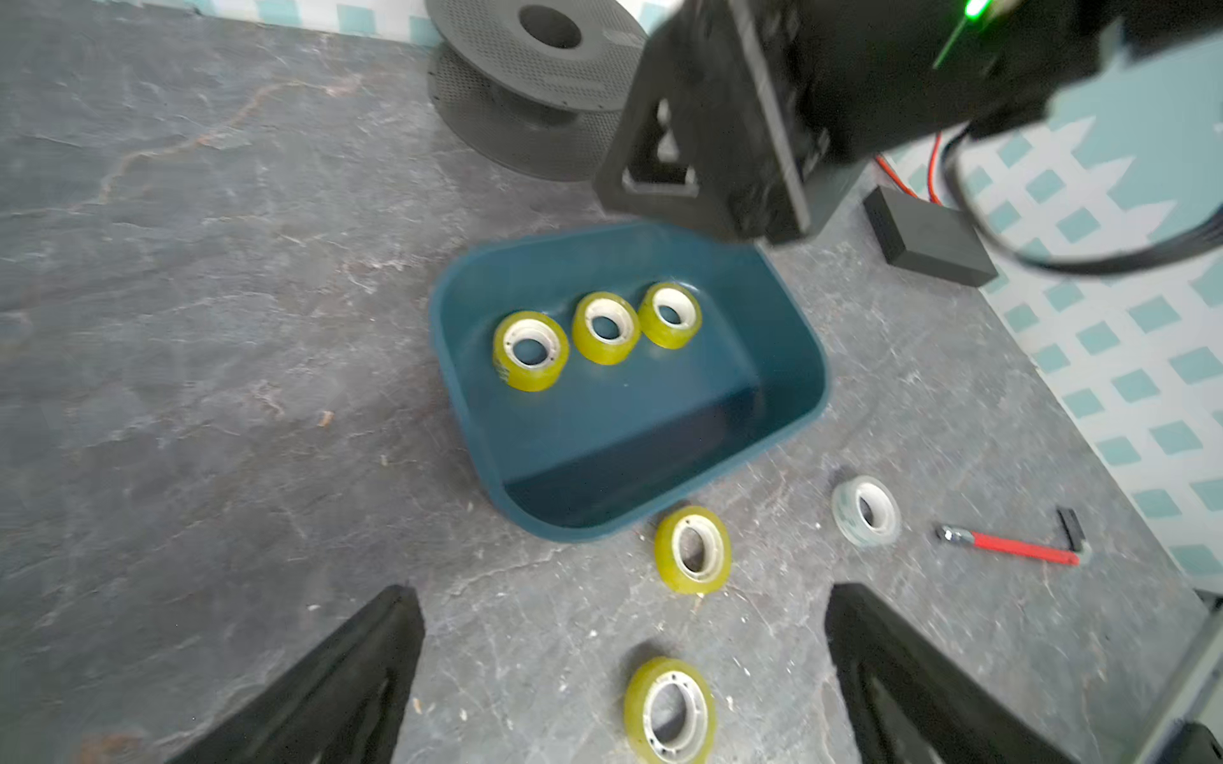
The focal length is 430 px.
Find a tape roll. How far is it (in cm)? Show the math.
Position in the image: (524, 327)
Opposite edges: (527, 391), (534, 311)
Size in the image = √((534 - 527)² + (391 - 311)²) = 80 px
Physical size ≈ 5.1 cm
Depth = focal length · physical size / size in the image = 430 · 5.1 / 80 = 27.4 cm
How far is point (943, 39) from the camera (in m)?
0.10
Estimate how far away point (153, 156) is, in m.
0.27
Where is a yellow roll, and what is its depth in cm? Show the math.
Position in the image: (600, 304)
Opposite edges: (587, 359), (621, 298)
Size in the image = √((621 - 587)² + (359 - 298)²) = 70 px
Physical size ≈ 5.1 cm
Depth = focal length · physical size / size in the image = 430 · 5.1 / 70 = 31.3 cm
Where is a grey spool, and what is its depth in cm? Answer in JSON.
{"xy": [550, 144], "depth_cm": 39.4}
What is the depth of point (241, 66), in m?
0.32
